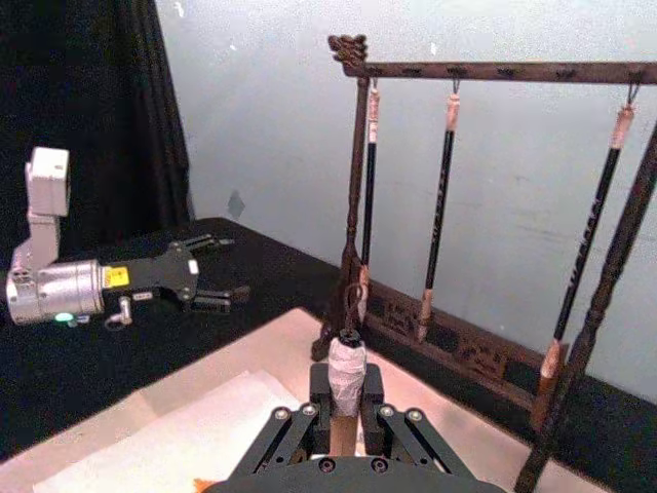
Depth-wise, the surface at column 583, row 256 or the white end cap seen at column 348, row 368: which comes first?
the white end cap seen at column 348, row 368
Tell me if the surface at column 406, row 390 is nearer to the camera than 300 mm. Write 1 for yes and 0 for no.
0
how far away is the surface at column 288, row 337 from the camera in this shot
roughly 55.7 cm
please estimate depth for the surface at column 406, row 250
roughly 63.4 cm
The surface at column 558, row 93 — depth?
roughly 42.5 cm
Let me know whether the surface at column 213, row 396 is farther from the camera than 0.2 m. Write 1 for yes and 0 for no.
1
